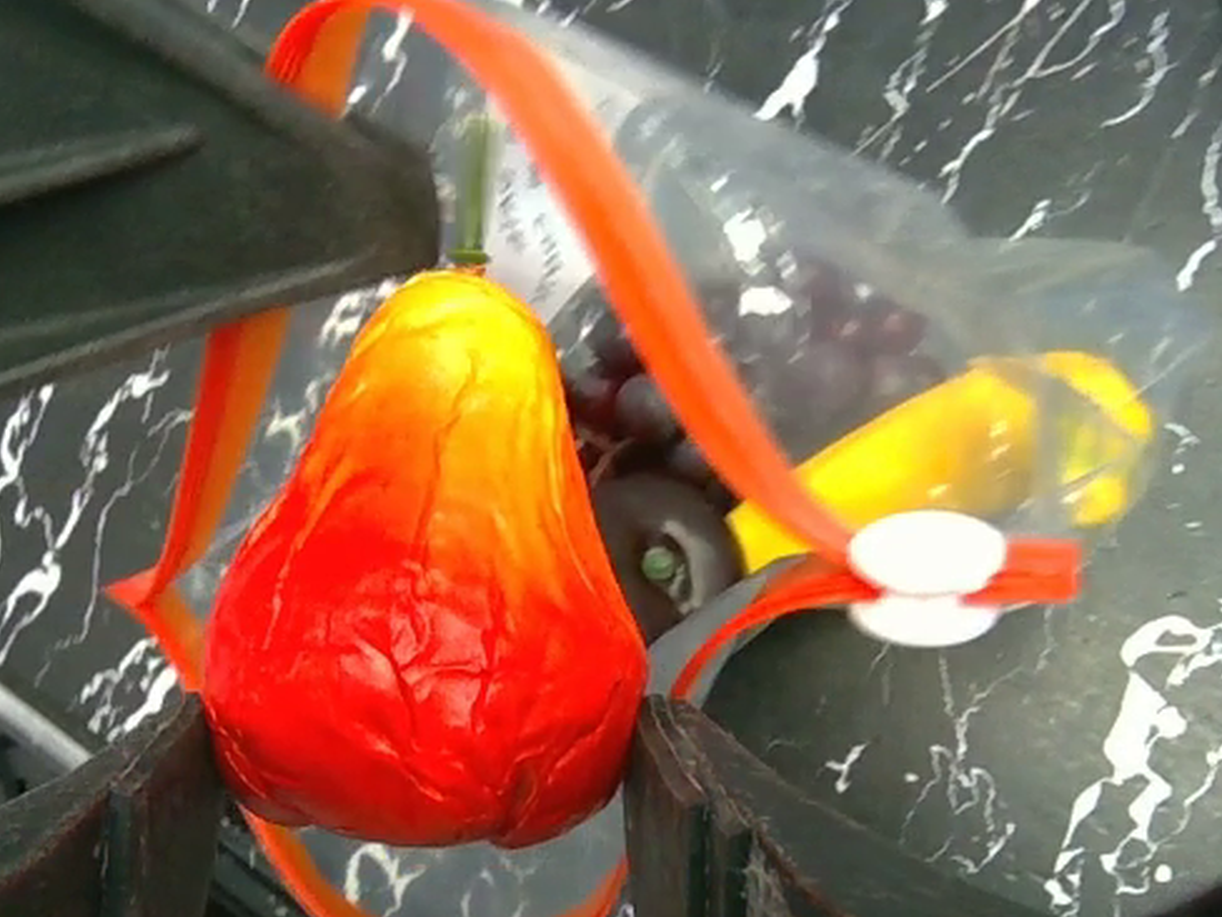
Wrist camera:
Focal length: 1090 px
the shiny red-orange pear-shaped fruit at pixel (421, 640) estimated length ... 7.1 centimetres.
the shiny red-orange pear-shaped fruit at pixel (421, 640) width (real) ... 4.5 centimetres.
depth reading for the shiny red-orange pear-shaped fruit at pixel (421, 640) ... 12.3 centimetres.
